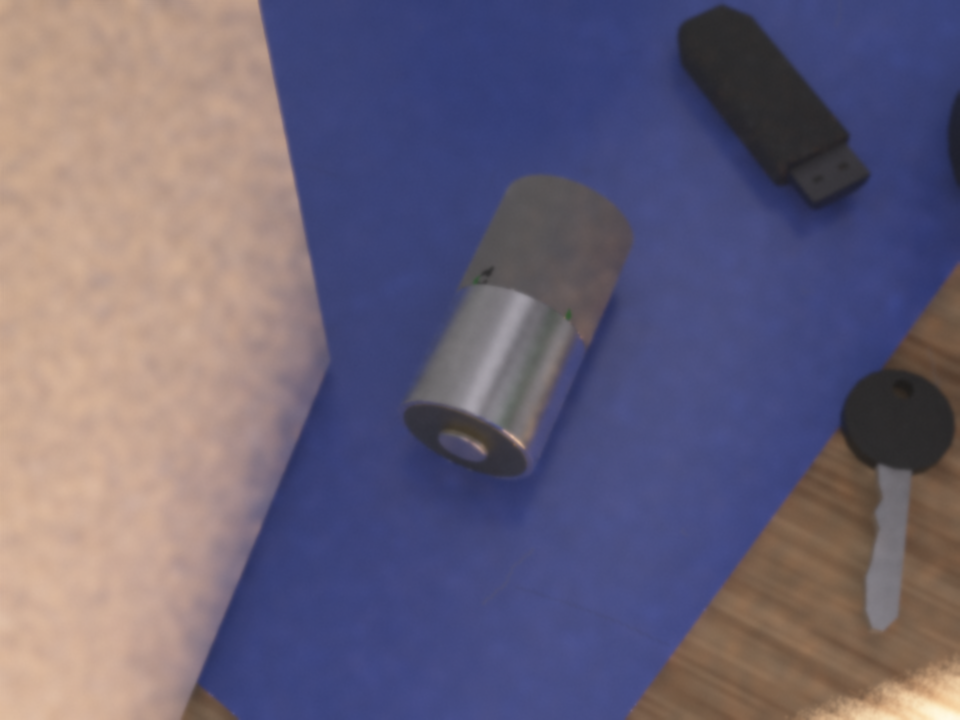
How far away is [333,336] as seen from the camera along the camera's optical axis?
0.852 feet

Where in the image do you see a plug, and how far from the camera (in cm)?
[769, 106], 27.3 cm

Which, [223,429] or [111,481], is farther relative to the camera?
[223,429]

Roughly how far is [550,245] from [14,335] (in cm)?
12.5

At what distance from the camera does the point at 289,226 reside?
0.673ft

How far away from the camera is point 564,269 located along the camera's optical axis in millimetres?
238

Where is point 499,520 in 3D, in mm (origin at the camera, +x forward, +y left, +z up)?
(243, -4, -29)

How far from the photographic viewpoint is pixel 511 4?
29.6cm

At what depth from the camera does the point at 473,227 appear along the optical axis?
0.271 metres

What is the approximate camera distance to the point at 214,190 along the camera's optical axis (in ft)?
0.557

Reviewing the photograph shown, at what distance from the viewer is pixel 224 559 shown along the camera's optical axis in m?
0.223

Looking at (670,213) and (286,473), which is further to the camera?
(670,213)

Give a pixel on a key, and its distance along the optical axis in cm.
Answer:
[894,458], 24.5 cm

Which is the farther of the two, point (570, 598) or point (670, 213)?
point (670, 213)

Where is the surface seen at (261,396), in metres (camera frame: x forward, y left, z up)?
(0.216, 0.035, -0.006)

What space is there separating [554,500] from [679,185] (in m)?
0.073

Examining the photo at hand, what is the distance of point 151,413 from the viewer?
6.72 inches

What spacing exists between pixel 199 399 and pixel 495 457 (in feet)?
0.214

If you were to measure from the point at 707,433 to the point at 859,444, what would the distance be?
0.090ft
